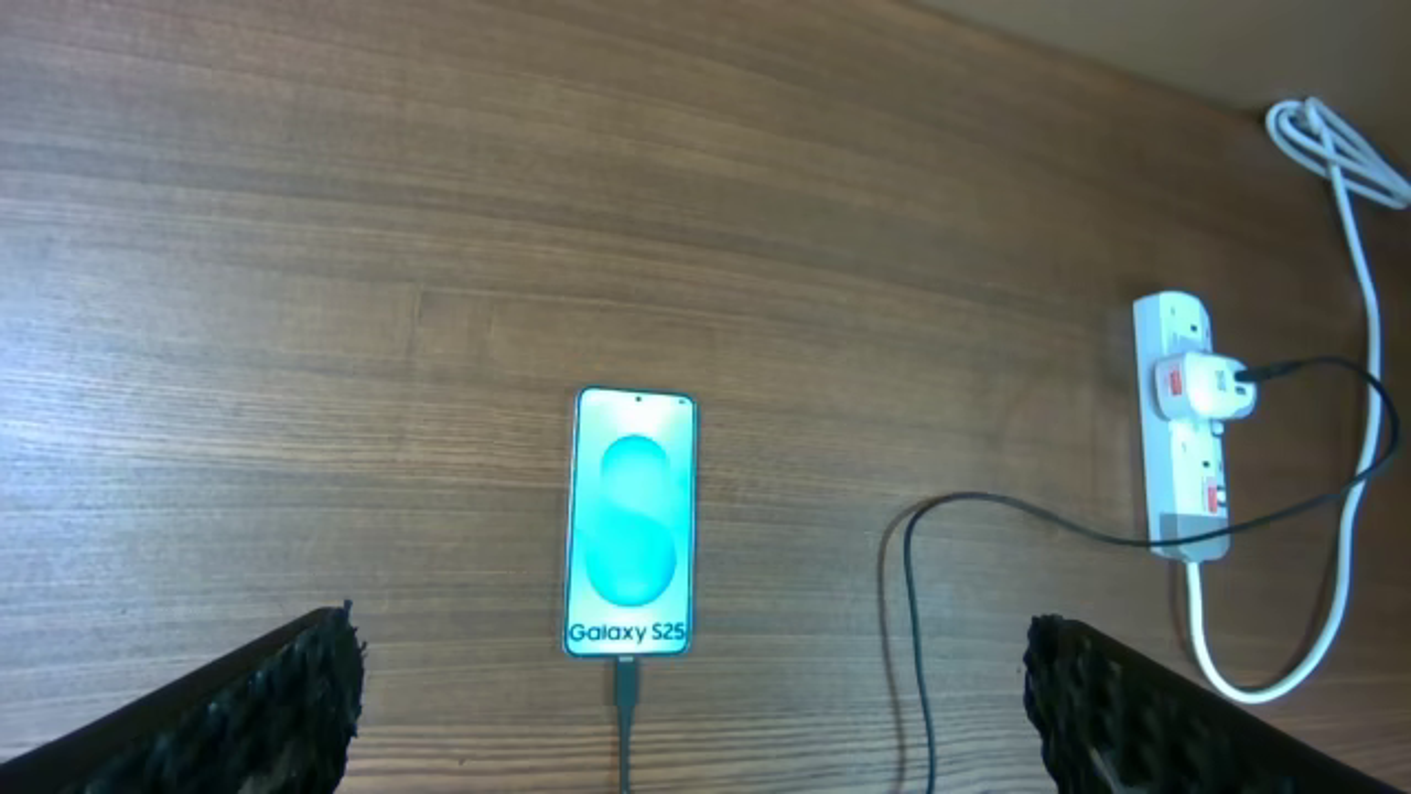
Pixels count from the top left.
Edge to edge, the phone spans 71 millimetres.
The physical length of the phone comes to roughly 144 millimetres.
From the look of it, the phone is 394 millimetres from the camera.
